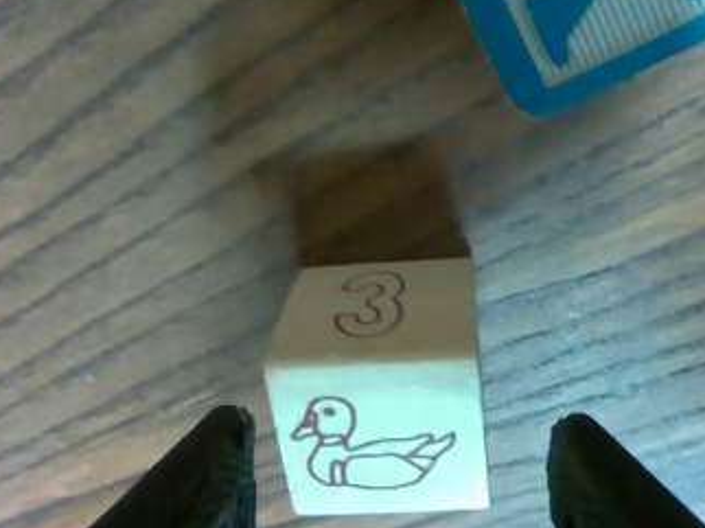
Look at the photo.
What's the actual width across the pale wooden cube at (373, 380)?
[a] 62 mm [b] 29 mm
b

How far does the pale wooden cube at (373, 380) lie from the point of view of this shot?
[a] 162 mm [b] 98 mm
b

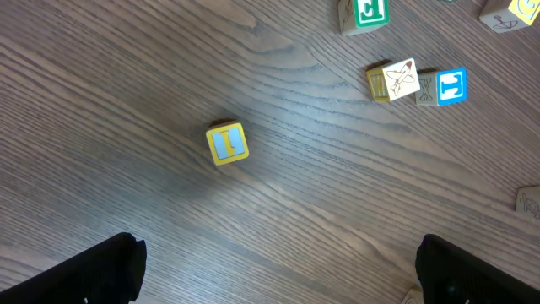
What's the actual width across the yellow-faced cube at (225, 138)?
[a] 29 mm [b] 11 mm [c] 18 mm
a

How far does the pale wooden cube at (364, 13) lie from the point of view of this shot?
[a] 343 mm [b] 222 mm [c] 144 mm
b

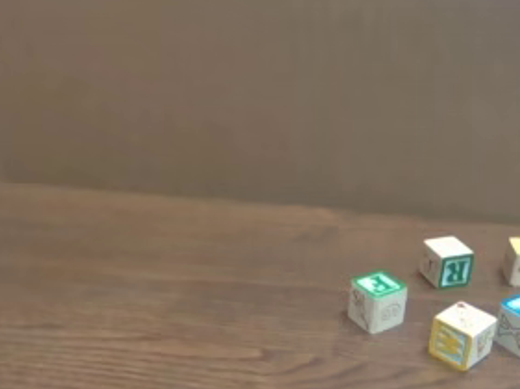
What's the actual width across the green-faced cube at (376, 308)?
[a] 40 mm [b] 19 mm
a

How far does the green-faced cube at (376, 308) lie from the point of view of this shot?
[a] 230 mm [b] 416 mm
b

